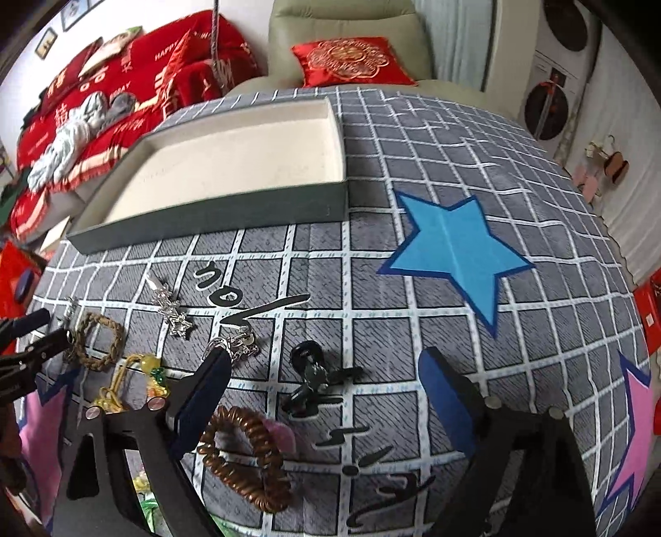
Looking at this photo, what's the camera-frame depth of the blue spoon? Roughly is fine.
There isn't a blue spoon in this view.

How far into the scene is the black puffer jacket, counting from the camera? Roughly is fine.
I don't see any black puffer jacket in this image.

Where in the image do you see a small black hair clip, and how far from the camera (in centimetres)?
(313, 379), 11 centimeters

